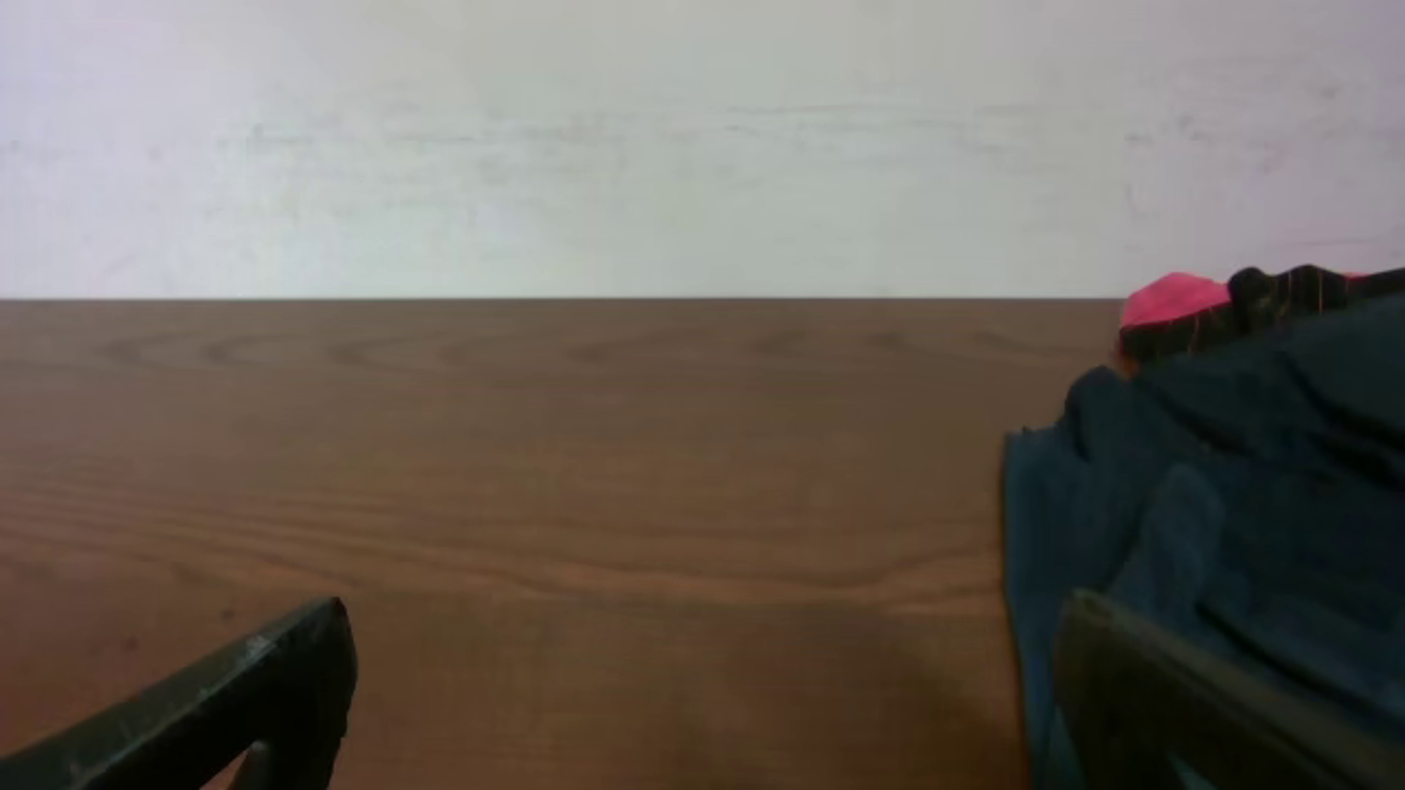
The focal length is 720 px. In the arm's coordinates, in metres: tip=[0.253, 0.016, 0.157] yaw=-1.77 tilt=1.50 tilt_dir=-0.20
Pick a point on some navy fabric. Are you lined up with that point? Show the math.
Navy fabric: at (1208, 490)
Spot straight below the gripper: below the image
Error right in the image: about 0.214 m
Error up in the image: about 0.182 m
Image right, in the arm's axes = (cos(yaw), sin(yaw)) = (cos(-1.77), sin(-1.77)) = (-0.198, -0.980)
Image up, in the arm's axes = (-sin(yaw), cos(yaw)) = (0.980, -0.198)
Move = error right * image right + error up * image up = 0.214 * (-0.198, -0.980) + 0.182 * (0.980, -0.198) = (0.136, -0.246) m
Target = tip + move = (0.253, 0.016) + (0.136, -0.246) = (0.389, -0.230) m
Distance to move = sqrt(0.136^2 + (-0.246)^2) = 0.281 m
Lined up (within 0.02 m)? 0.281 >= 0.02, so no
